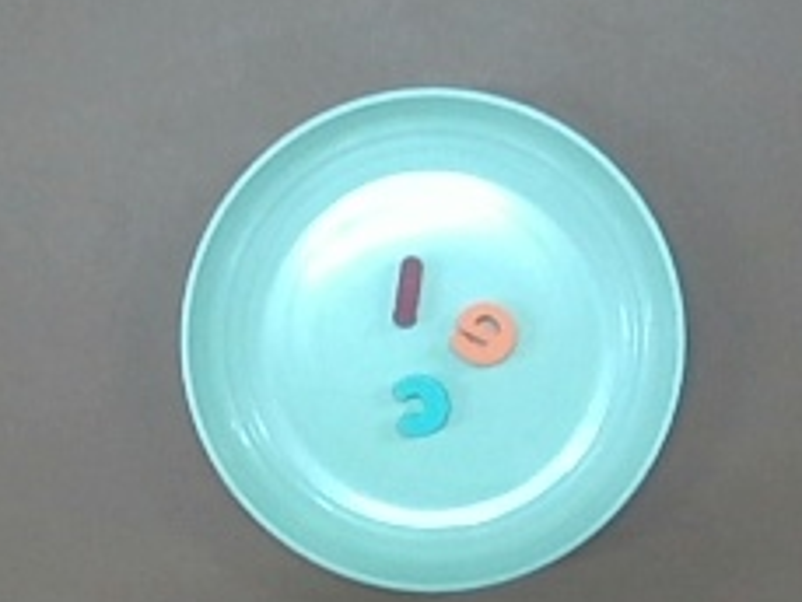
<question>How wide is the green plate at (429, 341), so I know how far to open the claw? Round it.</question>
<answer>Around 20 centimeters</answer>
